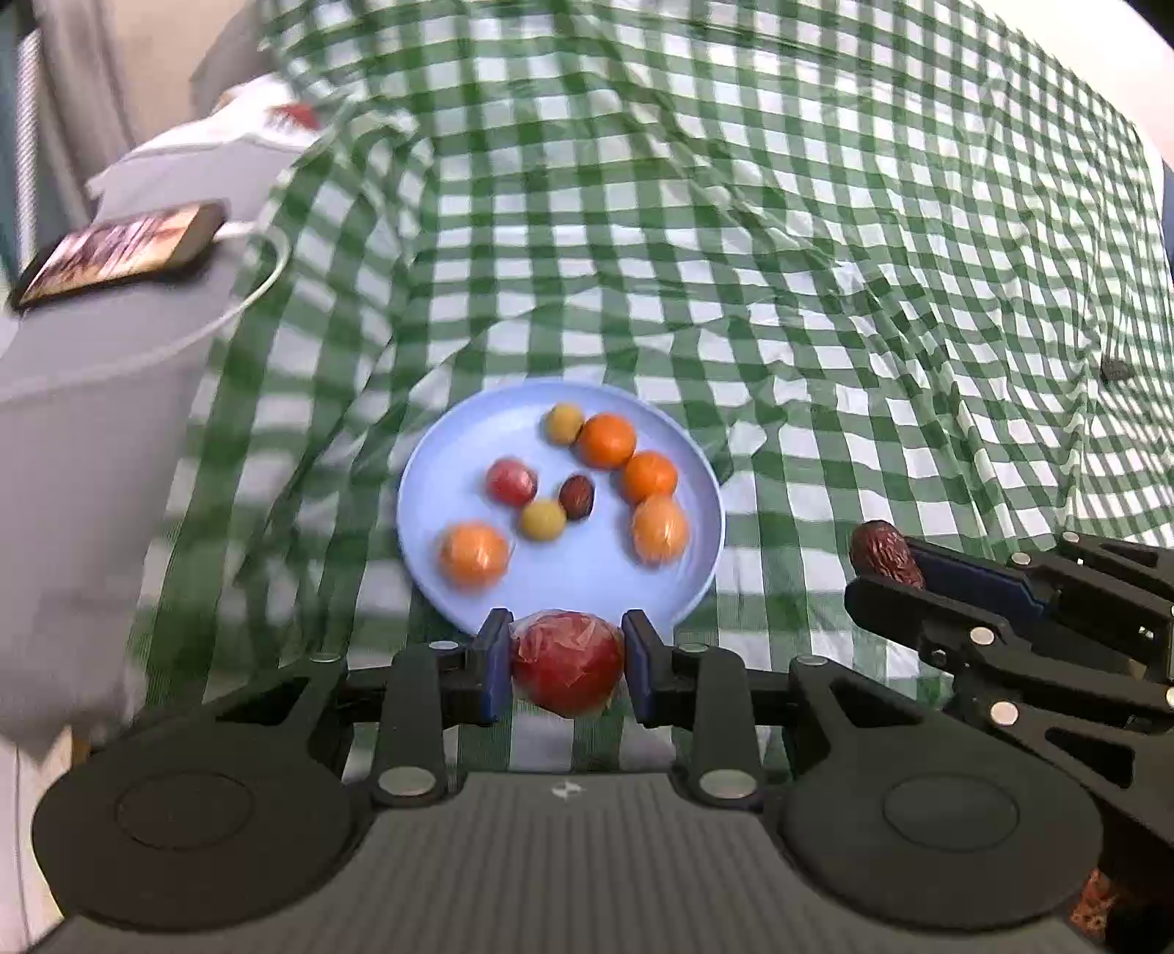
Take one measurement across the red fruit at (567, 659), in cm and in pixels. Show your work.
Physical span ≈ 2.7 cm
Edges: (567, 610), (567, 718)
Span in the image = 718 - 610 = 108 px
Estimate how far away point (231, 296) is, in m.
0.266
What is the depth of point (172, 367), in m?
0.221
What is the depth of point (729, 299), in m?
0.499
